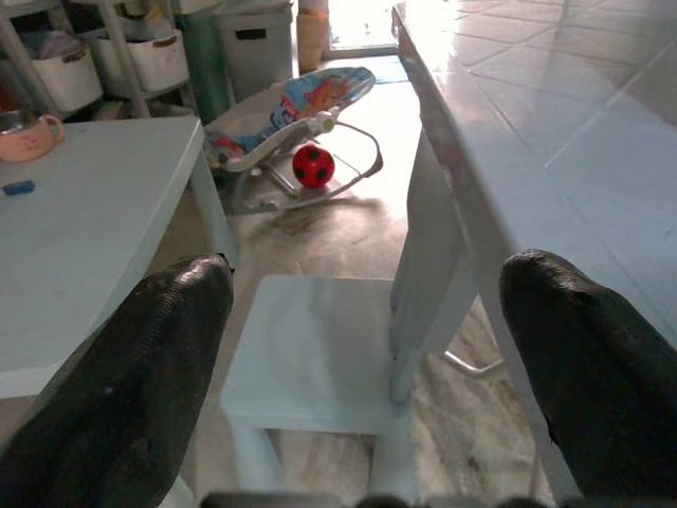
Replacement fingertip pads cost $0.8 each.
- I wonder if pixel column 349, row 465 is further away from the camera than pixel column 187, row 289. Return a boolean.
- true
- I'd like the distance from the camera to the spot at column 312, row 356. Roughly is fine.
- about 0.67 m
- Next: pixel column 284, row 485 or pixel column 389, row 358, which is closer to the camera?
- pixel column 389, row 358
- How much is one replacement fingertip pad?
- $0.8 each
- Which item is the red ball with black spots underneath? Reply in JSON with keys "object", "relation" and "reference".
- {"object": "red ball with black spots", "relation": "under", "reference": "baby bouncer seat"}
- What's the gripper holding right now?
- Nothing, it's empty
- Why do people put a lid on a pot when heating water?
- A lid traps the heat so the water boils faster.
- Judging from the image, how far is pixel column 284, row 485 from pixel column 187, row 289? Roughly is fine.
- about 0.84 m
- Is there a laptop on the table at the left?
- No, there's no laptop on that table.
